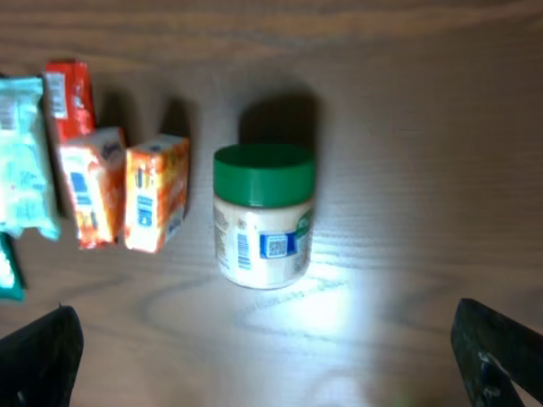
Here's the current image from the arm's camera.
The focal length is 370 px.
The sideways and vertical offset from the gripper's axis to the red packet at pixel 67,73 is 0.145m left and 0.045m up.
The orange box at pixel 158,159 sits 0.167m from the gripper's fingertips.
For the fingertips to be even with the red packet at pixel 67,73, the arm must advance 0.214m.
